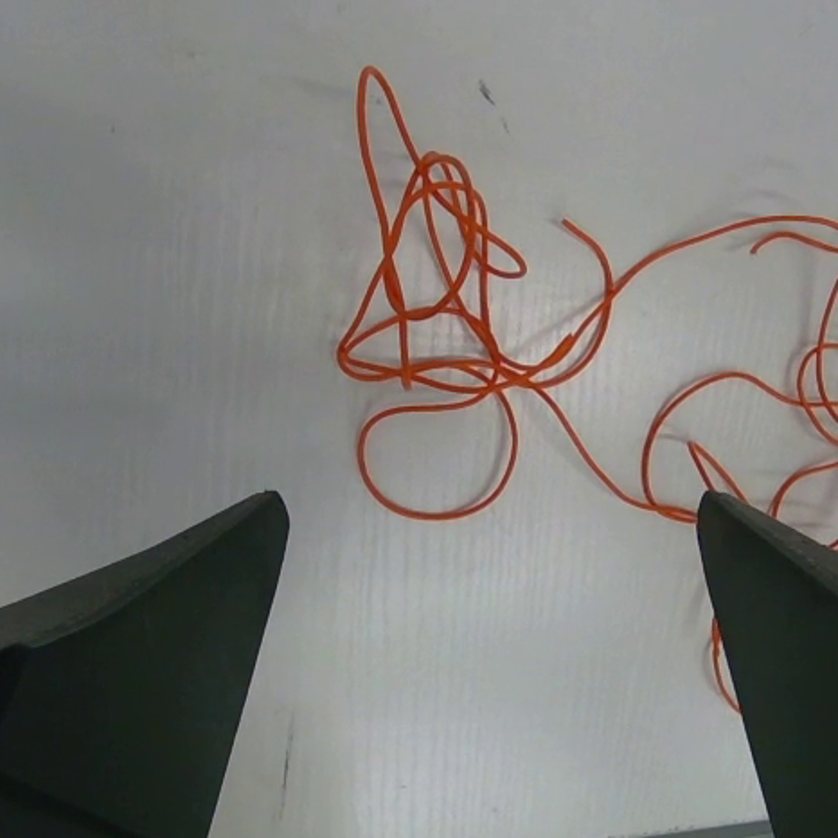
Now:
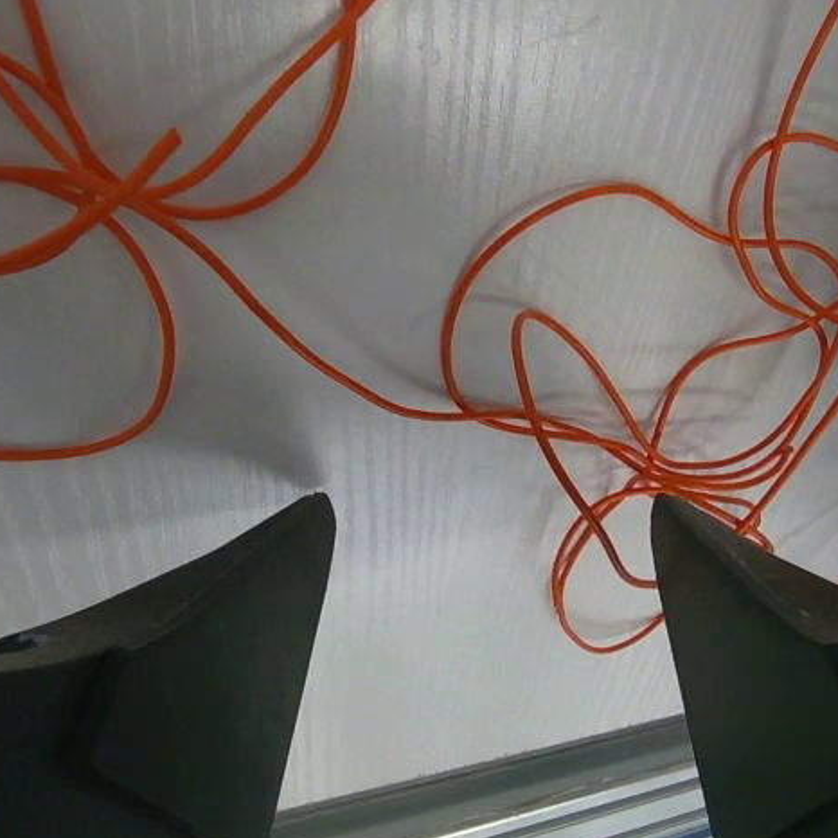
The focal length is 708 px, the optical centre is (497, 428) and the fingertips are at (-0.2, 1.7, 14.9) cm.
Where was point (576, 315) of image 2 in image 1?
[716, 449]
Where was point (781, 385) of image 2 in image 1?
out of view
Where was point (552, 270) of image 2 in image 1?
[702, 422]
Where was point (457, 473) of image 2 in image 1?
[645, 550]
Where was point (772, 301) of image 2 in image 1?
[832, 440]
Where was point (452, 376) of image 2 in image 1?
[647, 481]
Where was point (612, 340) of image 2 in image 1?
[738, 466]
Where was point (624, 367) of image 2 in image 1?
[747, 484]
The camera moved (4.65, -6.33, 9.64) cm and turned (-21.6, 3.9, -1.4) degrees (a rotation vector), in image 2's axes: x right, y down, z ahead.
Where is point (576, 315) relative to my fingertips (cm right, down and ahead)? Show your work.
In image 1: (716, 449)
Lens distortion: small
Without the rotation = (716, 449) rotated by (21.6, -3.9, 1.4) degrees = (678, 179)
Parallax in y = 179 - 315 = -136 px
Pixels from centre = 179 - 428 = -249 px
Depth = (focal length · move down - pixels from centre · move ahead) / parallax = (708 · (-6.33) - (-249) · 9.64) / (-136) = (-4481.64 - (-2400.36)) / (-136) = -2081.28 / (-136) = 15.3 cm
Right of the camera = (x - centre x) · depth / focal length = (576 - 497) · 15.3 / 708 = 1.7 cm
Down from the camera = (y - centre y) · depth / focal length = (315 - 428) · 15.3 / 708 = -2.4 cm
From the fingertips = (right, down, depth) - fingertips = (1.7, -2.4, 15.3) - (-0.2, 1.7, 14.9) = (1.9, -4.1, 0.4) cm
If I closed now, would that point be between the fingertips? no
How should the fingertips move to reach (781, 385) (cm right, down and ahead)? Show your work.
In image 1: out of view, so can't triangulate
Depth by eye ≈ 18.5 cm
Right of the camera = (x - centre x) · depth / focal length = (781 - 497) · 18.5 / 708 = 7.4 cm
Down from the camera = (y - centre y) · depth / focal length = (385 - 428) · 18.5 / 708 = -1.1 cm
From the fingertips = (right, down, depth) - fingertips = (7.4, -1.1, 18.5) - (-0.2, 1.7, 14.9) = (7.6, -2.8, 3.6) cm
If I closed now, would that point be between the fingertips? no
